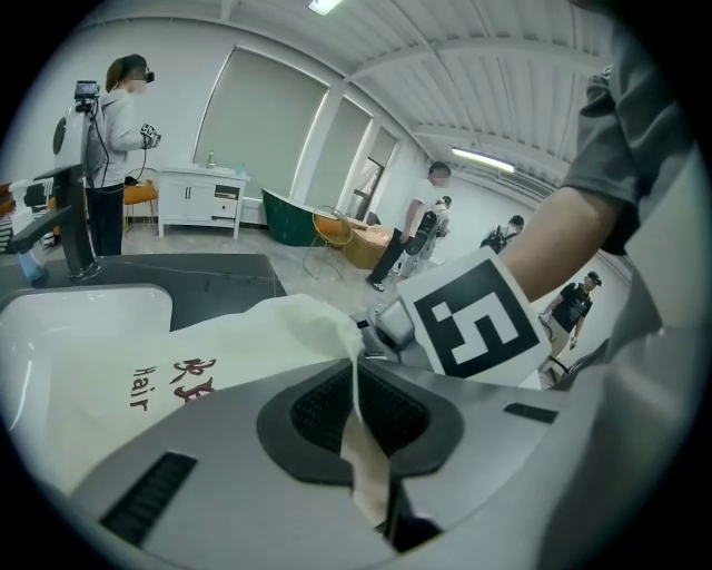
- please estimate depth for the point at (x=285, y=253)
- ~83.8 inches.
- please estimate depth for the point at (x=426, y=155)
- ~140.8 inches.
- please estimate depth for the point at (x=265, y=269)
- ~13.4 inches.
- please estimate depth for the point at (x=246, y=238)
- ~80.3 inches.
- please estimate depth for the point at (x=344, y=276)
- ~87.0 inches.
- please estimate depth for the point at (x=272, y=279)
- ~12.6 inches.
